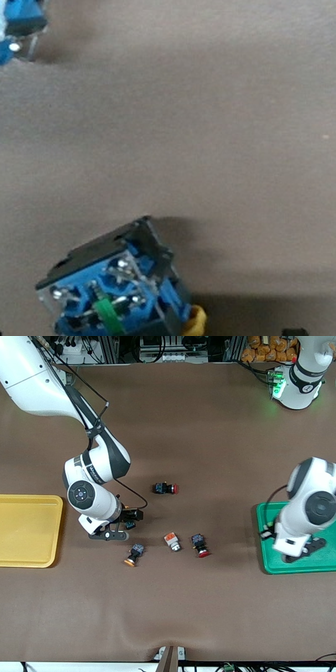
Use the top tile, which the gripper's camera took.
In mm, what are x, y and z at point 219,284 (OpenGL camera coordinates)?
(18, -40, -165)

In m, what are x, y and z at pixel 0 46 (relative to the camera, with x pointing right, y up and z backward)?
(-0.047, 0.034, -0.135)

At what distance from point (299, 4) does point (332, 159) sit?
0.05 m

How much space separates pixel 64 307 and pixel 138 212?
0.127ft

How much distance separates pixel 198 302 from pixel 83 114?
7.6 cm

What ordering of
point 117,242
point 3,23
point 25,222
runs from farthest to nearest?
point 25,222, point 117,242, point 3,23

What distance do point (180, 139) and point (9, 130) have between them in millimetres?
59

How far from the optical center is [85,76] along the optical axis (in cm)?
15.4

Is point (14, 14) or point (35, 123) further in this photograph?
point (35, 123)

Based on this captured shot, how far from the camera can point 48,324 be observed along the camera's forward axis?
181mm

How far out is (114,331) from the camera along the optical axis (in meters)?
0.14

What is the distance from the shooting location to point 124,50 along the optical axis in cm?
15.0

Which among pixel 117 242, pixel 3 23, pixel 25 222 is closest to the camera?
pixel 3 23

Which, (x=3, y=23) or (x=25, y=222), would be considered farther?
(x=25, y=222)

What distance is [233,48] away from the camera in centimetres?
14.4

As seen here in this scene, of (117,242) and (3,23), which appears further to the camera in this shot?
(117,242)

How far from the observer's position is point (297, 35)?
0.14 metres

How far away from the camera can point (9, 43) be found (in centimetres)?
13.8

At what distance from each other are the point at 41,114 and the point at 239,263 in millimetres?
83

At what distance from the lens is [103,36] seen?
0.15m

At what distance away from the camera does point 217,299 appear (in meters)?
0.17

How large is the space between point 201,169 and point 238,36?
0.141ft

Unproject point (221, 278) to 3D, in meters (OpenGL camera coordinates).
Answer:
(0.018, -0.038, -0.165)
